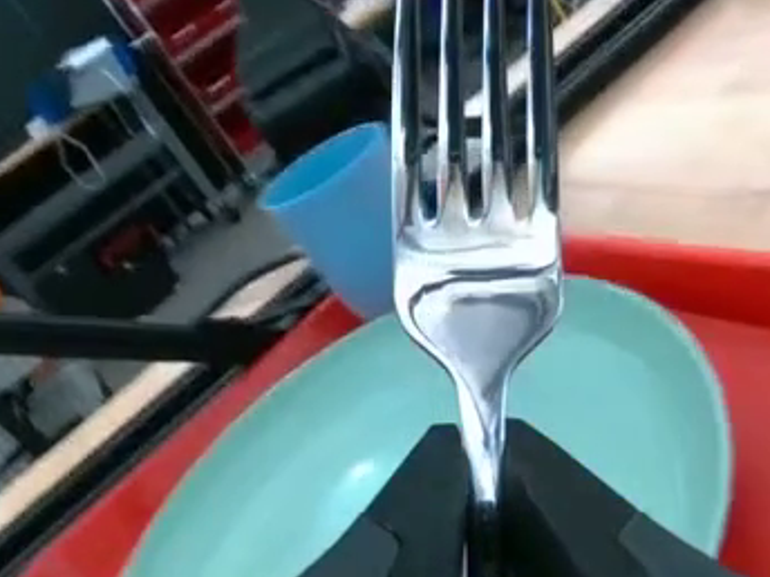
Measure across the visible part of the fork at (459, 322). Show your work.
Actual span ≈ 2.1 cm
Edge pixels: (404, 324), (554, 320)
Apparent span = sqrt((554 - 404)^2 + (324 - 320)^2) = 150 px
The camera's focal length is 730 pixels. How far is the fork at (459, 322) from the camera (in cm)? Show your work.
Depth = focal length * actual span / apparent span = 730 * 2.1 / 150 = 10.2 cm
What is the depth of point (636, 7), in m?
0.58
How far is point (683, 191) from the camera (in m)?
0.37
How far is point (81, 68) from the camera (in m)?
3.28
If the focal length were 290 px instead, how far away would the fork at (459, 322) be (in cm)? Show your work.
Depth = focal length * actual span / apparent span = 290 * 2.1 / 150 = 4.1 cm
